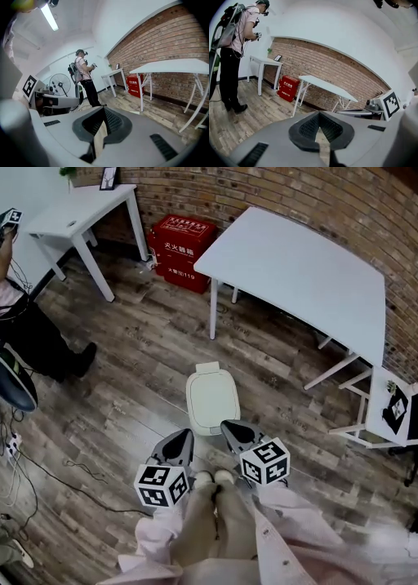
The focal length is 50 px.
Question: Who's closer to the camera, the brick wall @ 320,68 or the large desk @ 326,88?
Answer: The large desk.

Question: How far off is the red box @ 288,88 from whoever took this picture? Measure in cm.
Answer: Approx. 114.6 cm.

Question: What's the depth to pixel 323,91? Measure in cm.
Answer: Approx. 121.0 cm.

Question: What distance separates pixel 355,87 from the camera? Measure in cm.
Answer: Approx. 105.2 cm.

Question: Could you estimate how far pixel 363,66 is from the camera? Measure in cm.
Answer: Approx. 93.8 cm.

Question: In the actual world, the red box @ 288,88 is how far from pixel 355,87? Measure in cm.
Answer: Approx. 153.1 cm.

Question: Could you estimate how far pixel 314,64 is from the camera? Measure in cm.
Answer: Approx. 115.1 cm.

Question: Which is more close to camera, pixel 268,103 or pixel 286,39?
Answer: Pixel 268,103.

